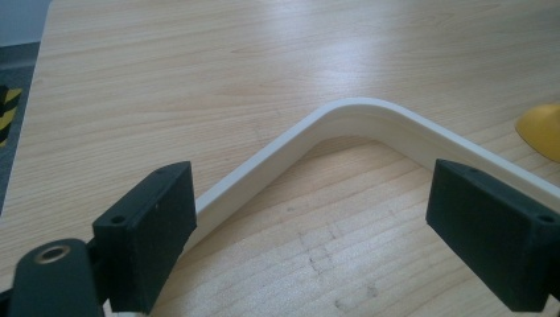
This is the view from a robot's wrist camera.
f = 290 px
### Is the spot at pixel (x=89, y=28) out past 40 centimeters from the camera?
no

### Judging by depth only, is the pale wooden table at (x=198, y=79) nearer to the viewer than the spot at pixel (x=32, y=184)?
no

